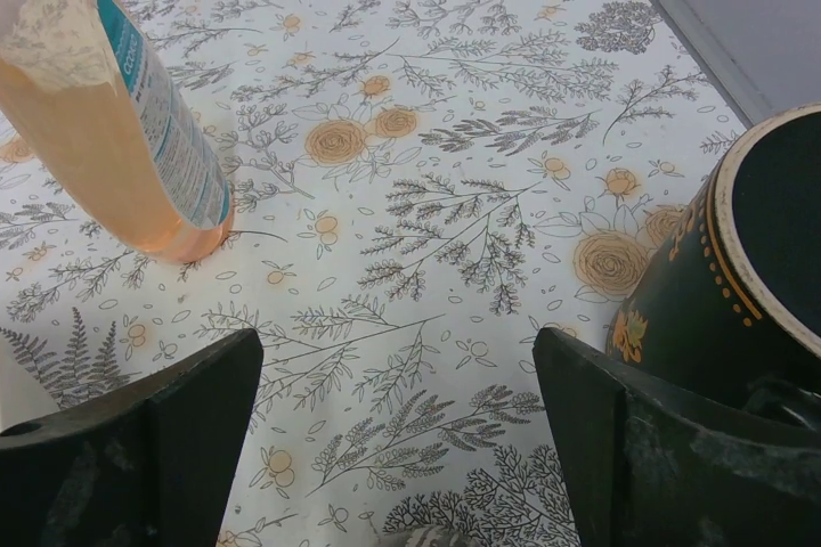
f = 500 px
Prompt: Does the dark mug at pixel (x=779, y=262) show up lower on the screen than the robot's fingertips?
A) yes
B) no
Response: B

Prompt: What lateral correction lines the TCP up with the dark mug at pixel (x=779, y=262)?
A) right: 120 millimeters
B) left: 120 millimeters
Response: A

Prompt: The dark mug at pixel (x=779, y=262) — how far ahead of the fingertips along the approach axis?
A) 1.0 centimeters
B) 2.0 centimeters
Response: B

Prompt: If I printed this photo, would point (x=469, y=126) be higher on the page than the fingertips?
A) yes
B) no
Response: A

